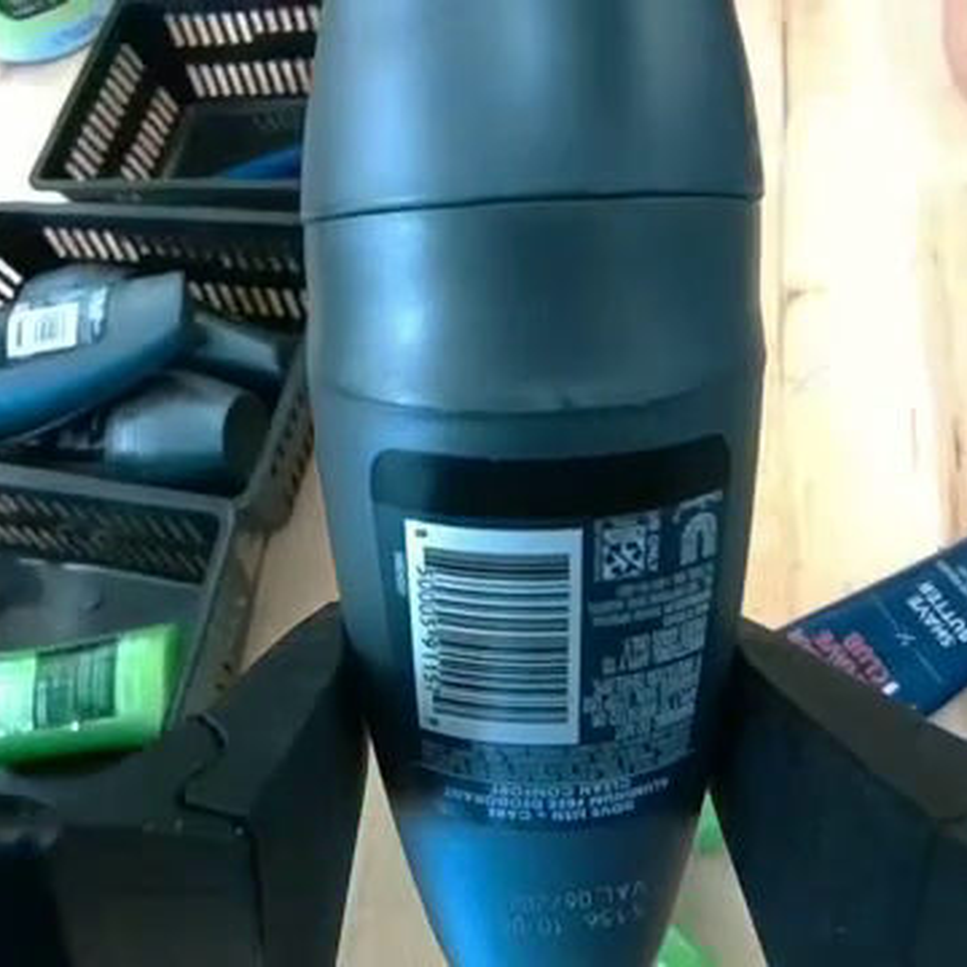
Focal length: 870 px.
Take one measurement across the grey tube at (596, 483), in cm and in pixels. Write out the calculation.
Physical size ≈ 3.9 cm
Edges: (323, 483), (753, 483)
Size in pixels = 753 - 323 = 430 px
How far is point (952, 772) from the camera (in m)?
0.065
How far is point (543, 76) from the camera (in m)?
0.063
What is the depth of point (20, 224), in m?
0.342
